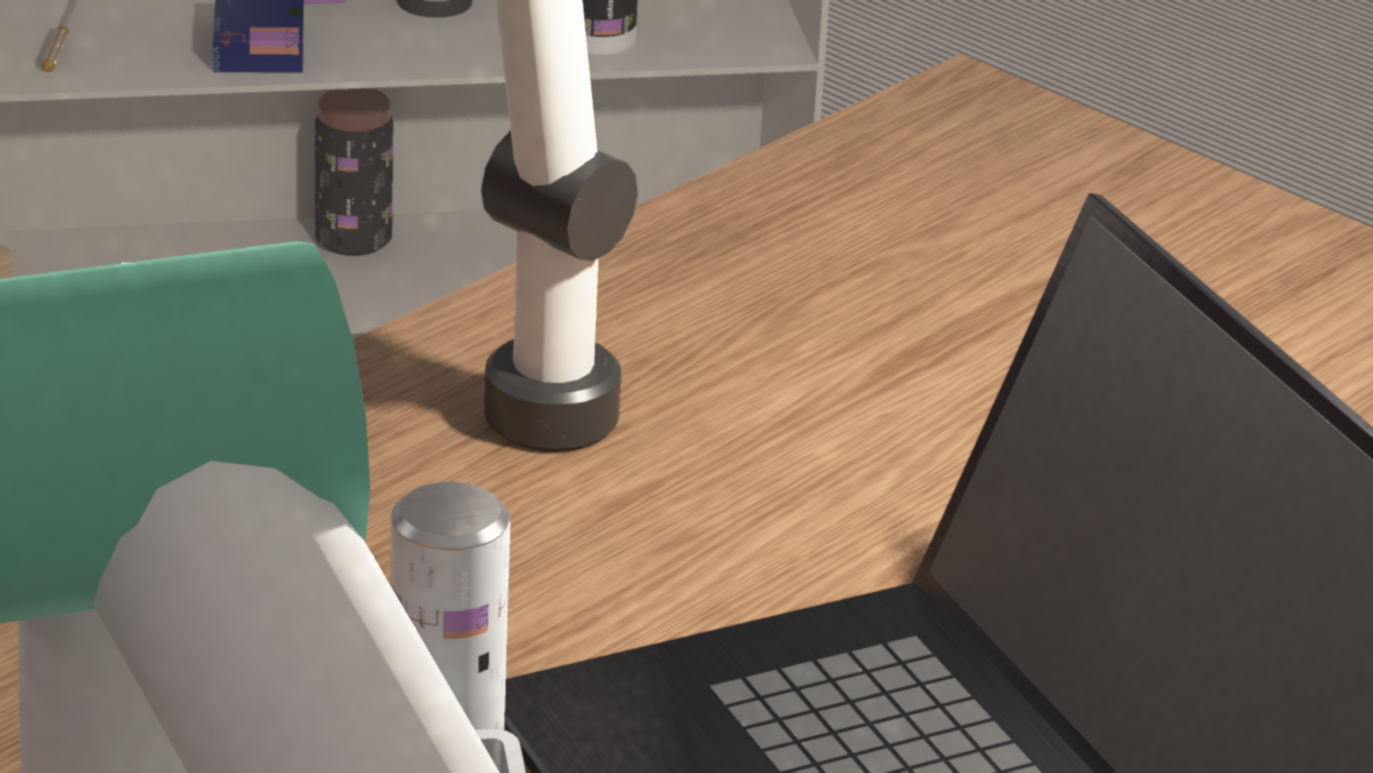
> Seen from the camera, which is farther off, the can located at x=457, y=589 or point x=118, y=11?
point x=118, y=11
> Need depth of point x=542, y=608 from the camera. I need it in feet. Leave out the unit.
6.5
> Is it the case that point x=509, y=340 lies farther from the camera than point x=204, y=7? Return a boolean.
false
> Not the pixel distance, the real one: how far is point x=1100, y=116 from the can located at x=457, y=589? I need it in feet. Leave out the unit.
2.6
> Can you see whether point x=1100, y=116 or point x=1300, y=645 is farther from the camera?
point x=1100, y=116
> Can you tell how far point x=1201, y=260 is from the camera? I need it in feet. Leave out the unit.
7.6
> how far away is point x=118, y=11 from point x=204, y=7
I need it in feet. Leave out the unit.
0.2
> Length of the straight line joining point x=1300, y=645 and point x=542, y=608? I need it in feet. Leave out the unit.
1.3
